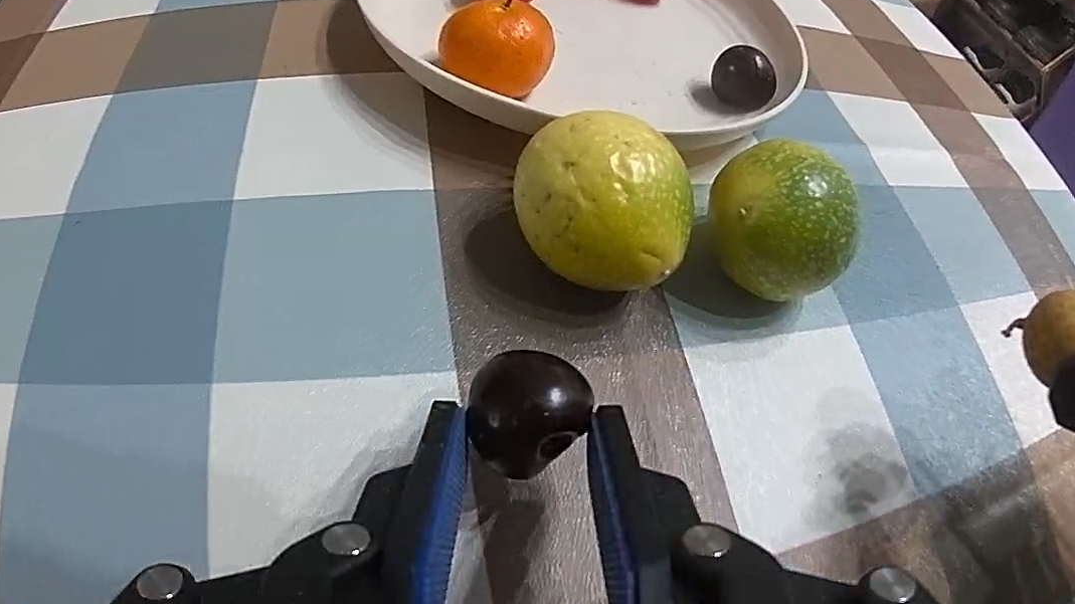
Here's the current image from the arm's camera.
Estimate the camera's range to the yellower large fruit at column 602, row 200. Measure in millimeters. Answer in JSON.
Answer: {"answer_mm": 149}
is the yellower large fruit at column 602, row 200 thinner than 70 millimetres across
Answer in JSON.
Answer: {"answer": true}
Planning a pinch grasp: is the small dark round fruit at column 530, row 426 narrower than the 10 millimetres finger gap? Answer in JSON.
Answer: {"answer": false}
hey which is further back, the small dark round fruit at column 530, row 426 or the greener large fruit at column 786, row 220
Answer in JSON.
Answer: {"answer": "greener large fruit"}
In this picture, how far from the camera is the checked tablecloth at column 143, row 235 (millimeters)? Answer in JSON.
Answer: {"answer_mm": 170}
